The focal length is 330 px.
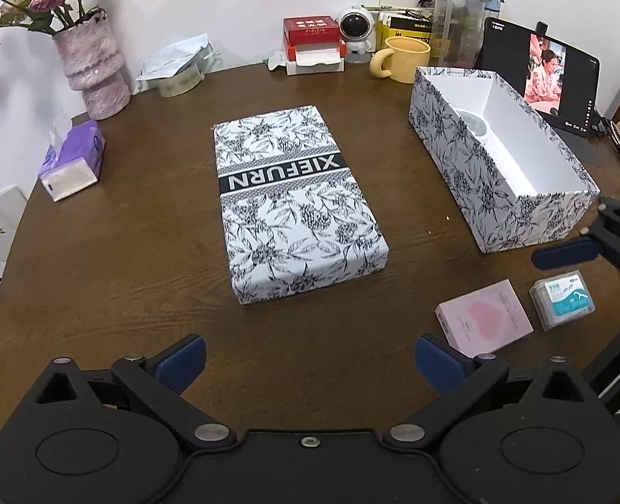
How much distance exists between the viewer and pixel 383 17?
58.2 cm

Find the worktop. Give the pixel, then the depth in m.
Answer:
(122, 238), 0.394 m

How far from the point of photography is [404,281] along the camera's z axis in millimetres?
345

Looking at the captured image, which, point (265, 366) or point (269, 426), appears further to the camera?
point (265, 366)

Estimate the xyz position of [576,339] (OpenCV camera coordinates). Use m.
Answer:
(0.315, 0.102, 0.289)

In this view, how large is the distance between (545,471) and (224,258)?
361 mm

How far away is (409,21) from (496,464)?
30.32 inches

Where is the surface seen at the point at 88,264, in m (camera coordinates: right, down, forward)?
(-0.295, 0.016, 0.372)

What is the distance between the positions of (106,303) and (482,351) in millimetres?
415

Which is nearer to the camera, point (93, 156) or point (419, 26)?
point (93, 156)

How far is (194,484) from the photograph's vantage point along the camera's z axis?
0.146ft

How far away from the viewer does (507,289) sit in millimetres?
313

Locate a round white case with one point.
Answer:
(475, 126)

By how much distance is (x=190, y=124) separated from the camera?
53.0 centimetres

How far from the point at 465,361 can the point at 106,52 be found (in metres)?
0.728

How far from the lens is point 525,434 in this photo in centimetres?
5.0

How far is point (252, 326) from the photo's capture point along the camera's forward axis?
0.324 meters

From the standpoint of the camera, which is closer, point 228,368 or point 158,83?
point 228,368

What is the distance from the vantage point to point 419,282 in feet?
1.129
